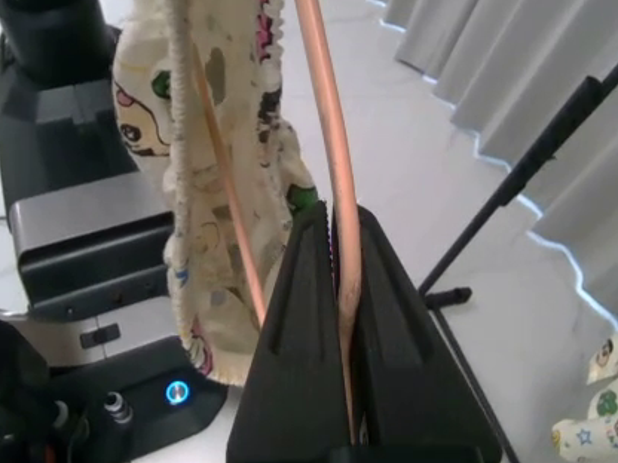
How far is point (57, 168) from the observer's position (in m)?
0.393

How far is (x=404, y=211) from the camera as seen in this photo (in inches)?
59.40

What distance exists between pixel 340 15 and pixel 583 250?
1.354 m

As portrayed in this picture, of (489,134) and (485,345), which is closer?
(485,345)

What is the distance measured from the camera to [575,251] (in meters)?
1.523

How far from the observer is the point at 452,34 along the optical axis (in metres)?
1.774

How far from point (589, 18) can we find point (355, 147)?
746 millimetres

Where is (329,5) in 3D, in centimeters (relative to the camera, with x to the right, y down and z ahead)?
(8.7, -100.0, 210.1)

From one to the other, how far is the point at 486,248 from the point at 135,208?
130.6cm

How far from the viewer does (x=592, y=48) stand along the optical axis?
1.359 meters

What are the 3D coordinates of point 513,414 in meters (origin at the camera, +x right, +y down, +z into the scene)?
(0.498, 0.448, 1.189)

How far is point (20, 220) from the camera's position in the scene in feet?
1.181

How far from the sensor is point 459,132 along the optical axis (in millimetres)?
1784

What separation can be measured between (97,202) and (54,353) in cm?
12.3

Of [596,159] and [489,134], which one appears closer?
[596,159]

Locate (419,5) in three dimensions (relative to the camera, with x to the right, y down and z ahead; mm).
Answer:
(427, -878, 1856)

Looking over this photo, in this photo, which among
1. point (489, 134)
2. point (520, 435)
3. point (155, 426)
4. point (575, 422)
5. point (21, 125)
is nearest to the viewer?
point (155, 426)

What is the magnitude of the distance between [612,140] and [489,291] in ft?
1.786

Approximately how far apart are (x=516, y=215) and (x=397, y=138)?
18.60 inches

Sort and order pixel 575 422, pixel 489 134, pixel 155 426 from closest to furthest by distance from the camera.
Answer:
pixel 155 426 < pixel 575 422 < pixel 489 134

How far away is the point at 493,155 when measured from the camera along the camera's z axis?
1719mm

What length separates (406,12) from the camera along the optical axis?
2.041 metres
